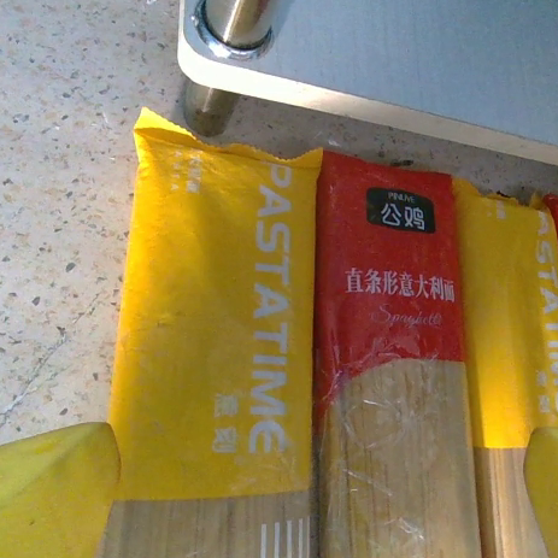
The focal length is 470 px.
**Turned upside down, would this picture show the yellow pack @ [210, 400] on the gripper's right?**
yes

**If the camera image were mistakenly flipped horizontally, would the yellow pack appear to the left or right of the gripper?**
right

